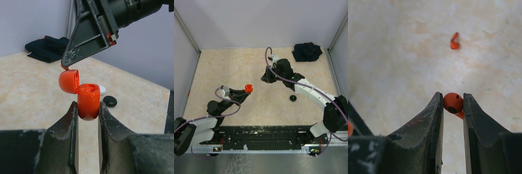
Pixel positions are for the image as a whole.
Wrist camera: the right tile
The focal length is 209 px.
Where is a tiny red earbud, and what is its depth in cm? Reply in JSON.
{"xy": [453, 102], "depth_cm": 13.9}
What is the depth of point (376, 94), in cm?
45.2
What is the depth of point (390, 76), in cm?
44.1
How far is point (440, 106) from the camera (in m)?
0.117
